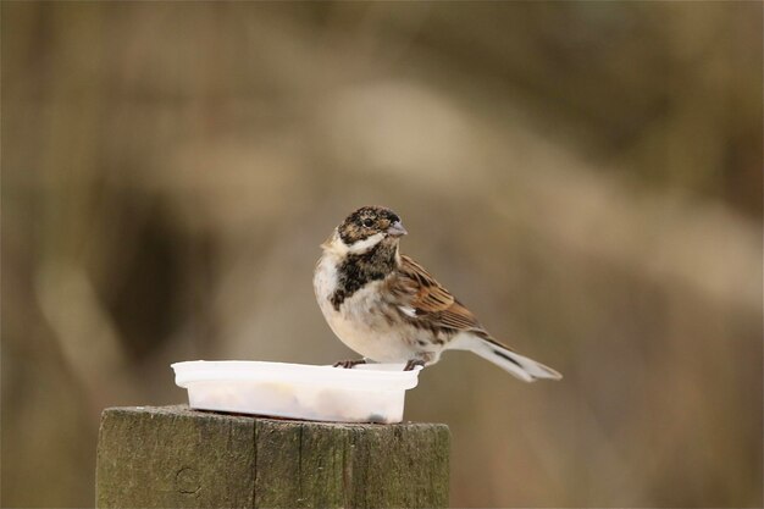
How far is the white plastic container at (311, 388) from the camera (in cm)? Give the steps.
Endpoints: (174, 380), (416, 387)
True size ≈ 11.5 cm
Apparent size = √((416 - 174)² + (387 - 380)²) = 242 px
Focal length ≈ 12000 px
Depth = focal length · true size / apparent size = 12000 · 11.5 / 242 = 570.2 cm
